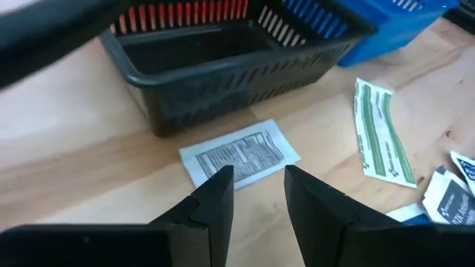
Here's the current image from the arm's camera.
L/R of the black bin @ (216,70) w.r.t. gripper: Left.
